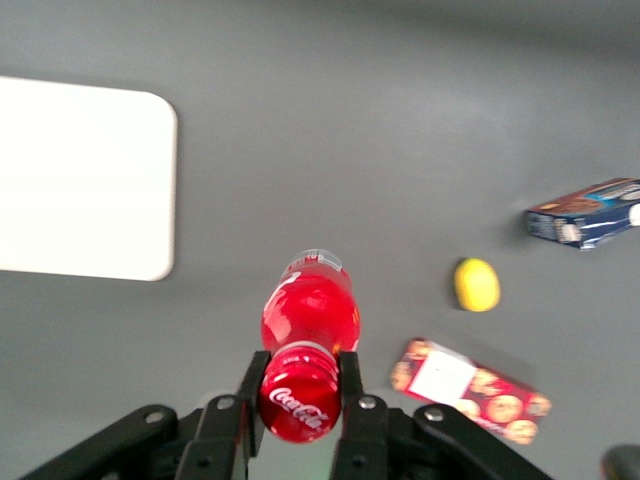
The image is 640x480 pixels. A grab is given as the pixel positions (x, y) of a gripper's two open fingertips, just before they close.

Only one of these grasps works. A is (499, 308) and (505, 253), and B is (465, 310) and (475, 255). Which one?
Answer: B

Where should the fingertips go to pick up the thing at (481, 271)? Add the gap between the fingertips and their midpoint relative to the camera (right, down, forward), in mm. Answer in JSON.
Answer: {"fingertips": [[451, 288], [494, 273]], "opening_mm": 71, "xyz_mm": [228, 63, 590]}

